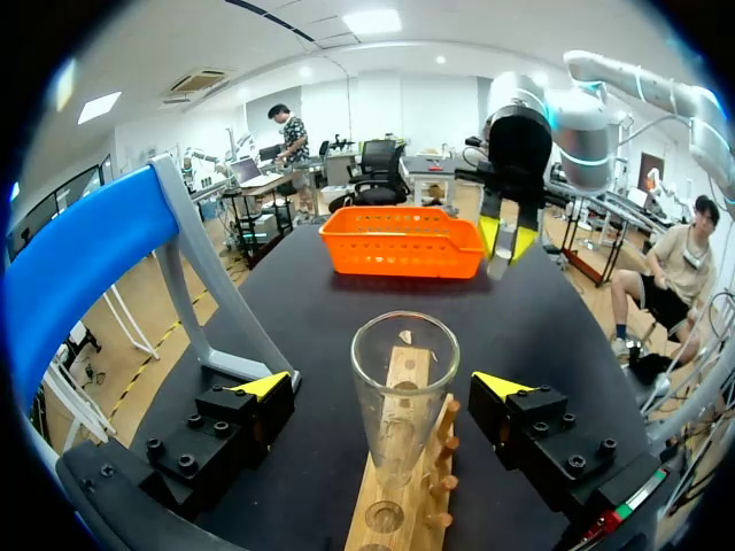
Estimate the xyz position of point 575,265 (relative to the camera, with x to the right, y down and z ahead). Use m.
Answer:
(1.963, -0.212, 1.848)

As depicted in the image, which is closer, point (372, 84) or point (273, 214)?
point (273, 214)

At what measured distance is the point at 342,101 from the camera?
3954mm

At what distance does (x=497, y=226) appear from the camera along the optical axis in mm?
210

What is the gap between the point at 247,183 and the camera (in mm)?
1742

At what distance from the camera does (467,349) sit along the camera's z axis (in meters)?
0.297

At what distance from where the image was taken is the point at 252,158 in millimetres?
1856

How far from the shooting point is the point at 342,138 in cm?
440.7

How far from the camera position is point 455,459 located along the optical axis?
0.595 feet

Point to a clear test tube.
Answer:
[401, 396]

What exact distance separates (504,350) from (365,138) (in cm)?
517.8

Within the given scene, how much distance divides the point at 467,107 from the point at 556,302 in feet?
17.138

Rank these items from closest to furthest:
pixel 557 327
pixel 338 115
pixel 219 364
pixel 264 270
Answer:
pixel 219 364 < pixel 557 327 < pixel 264 270 < pixel 338 115

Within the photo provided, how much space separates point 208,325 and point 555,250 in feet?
8.332

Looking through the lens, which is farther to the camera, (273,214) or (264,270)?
(273,214)

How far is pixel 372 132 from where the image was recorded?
4.284 m

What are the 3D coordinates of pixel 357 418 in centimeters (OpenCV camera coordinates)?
(-2.2, 13.7, 22.7)

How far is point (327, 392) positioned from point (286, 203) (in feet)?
8.135
